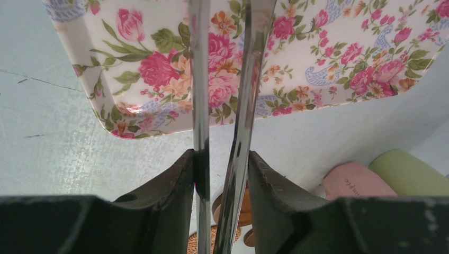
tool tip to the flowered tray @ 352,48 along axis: 9 cm.
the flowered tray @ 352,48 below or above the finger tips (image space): Above.
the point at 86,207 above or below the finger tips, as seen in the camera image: Below.
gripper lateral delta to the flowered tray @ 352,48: Right by 11 cm.
